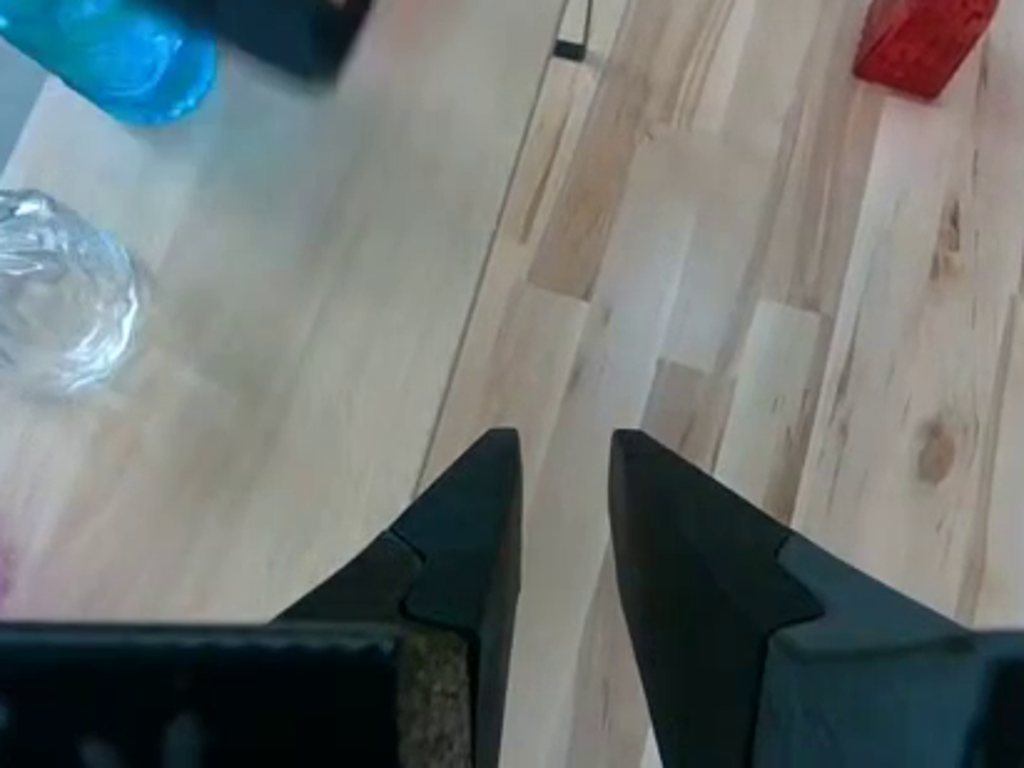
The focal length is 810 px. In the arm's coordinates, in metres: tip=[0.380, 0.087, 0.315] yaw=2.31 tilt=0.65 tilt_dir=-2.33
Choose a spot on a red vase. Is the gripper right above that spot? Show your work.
Red vase: at (930, 11)
Spot straight below the gripper: (558, 548)
Error right in the picture: about 0.203 m
Error up in the picture: about 0.274 m
Picture right, in the arm's axes = (cos(yaw), sin(yaw)) = (cos(2.31), sin(2.31)) = (-0.674, 0.739)
Picture up, in the arm's axes = (-sin(yaw), cos(yaw)) = (-0.739, -0.674)
Move = error right * picture right + error up * picture up = 0.203 * (-0.674, 0.739) + 0.274 * (-0.739, -0.674) = (-0.339, -0.035) m
Target = tip + move = (0.380, 0.087) + (-0.339, -0.035) = (0.041, 0.052) m
Distance to move = sqrt((-0.339)^2 + (-0.035)^2) = 0.341 m
Lined up (within 0.02 m)? 0.341 >= 0.02, so no
